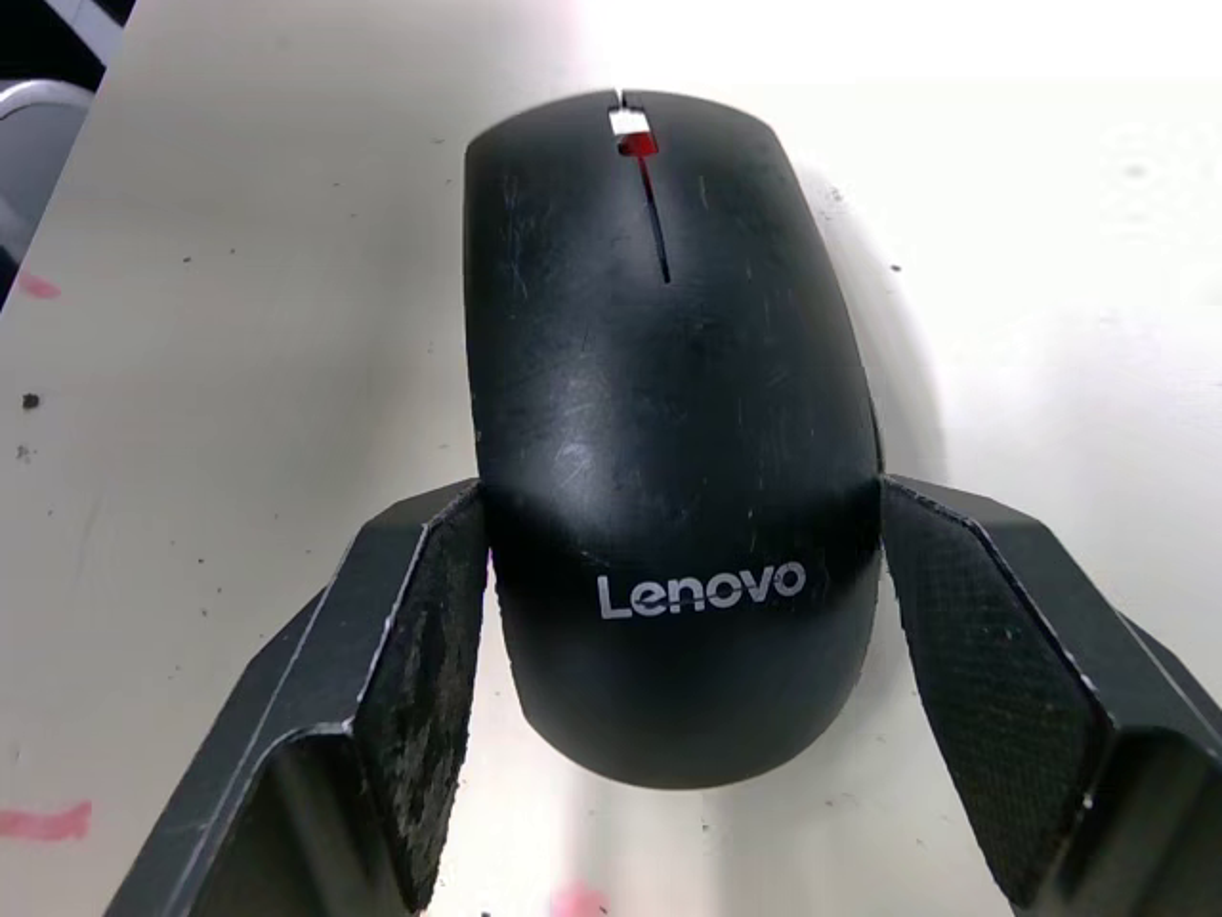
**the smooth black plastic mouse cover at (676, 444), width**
The smooth black plastic mouse cover at (676, 444): about 54 mm.

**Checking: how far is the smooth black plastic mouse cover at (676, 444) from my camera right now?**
The smooth black plastic mouse cover at (676, 444) sits about 90 mm away.

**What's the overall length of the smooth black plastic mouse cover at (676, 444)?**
I'd put the smooth black plastic mouse cover at (676, 444) at 101 mm.

